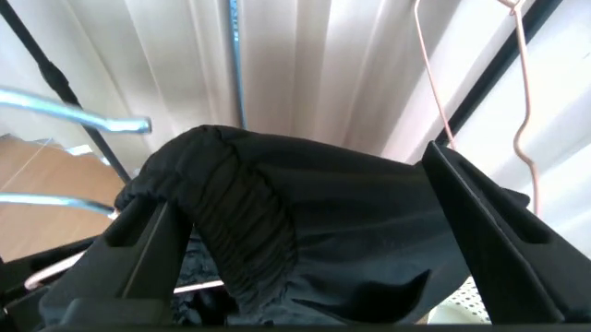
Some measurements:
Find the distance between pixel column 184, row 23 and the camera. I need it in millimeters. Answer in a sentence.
Pixel column 184, row 23 lies at roughly 667 millimeters from the camera.
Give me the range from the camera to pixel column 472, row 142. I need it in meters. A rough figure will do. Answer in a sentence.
Along the camera's viewing axis, pixel column 472, row 142 is 0.71 meters out.
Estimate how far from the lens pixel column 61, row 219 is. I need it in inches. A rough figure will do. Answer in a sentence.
Pixel column 61, row 219 has a depth from the camera of 51 inches.
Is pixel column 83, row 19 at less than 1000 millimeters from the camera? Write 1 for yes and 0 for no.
1
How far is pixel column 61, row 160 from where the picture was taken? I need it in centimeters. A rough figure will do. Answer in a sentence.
The estimated depth of pixel column 61, row 160 from the camera is 149 centimeters.
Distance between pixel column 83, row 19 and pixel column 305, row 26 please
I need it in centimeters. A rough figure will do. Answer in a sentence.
The Euclidean distance from pixel column 83, row 19 to pixel column 305, row 26 measures 56 centimeters.
